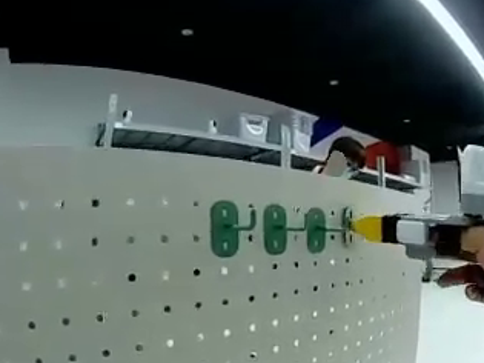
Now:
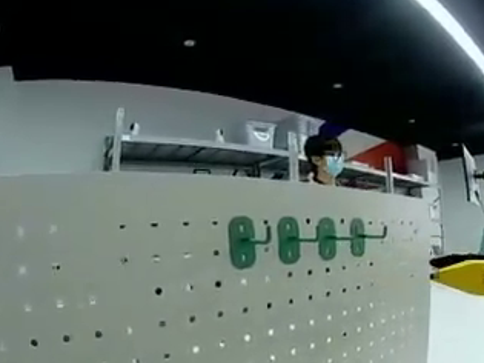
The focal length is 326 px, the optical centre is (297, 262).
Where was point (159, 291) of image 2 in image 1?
[133, 277]
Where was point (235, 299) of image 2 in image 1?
[218, 289]
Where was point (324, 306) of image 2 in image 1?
[311, 302]
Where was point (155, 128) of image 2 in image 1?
[148, 117]
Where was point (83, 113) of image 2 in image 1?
[77, 99]
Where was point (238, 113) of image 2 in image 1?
[232, 106]
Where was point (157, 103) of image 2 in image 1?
[151, 92]
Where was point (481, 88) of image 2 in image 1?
[478, 91]
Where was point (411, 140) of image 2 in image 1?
[404, 141]
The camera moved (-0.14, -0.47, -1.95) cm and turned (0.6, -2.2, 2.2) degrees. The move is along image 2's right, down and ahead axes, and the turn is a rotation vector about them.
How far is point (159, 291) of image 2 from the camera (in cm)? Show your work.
Match in image 1: (133, 277)
Lens distortion: too large to triangulate
Depth ~ 23.4 cm
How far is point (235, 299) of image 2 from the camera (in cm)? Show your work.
Match in image 1: (218, 289)
Lens distortion: small
Without the rotation = (218, 289) rotated by (-0.6, 2.2, -2.2) degrees = (232, 295)
Parallax in y = 295 - 299 = -4 px, too small to triangulate
Depth ~ 27.6 cm
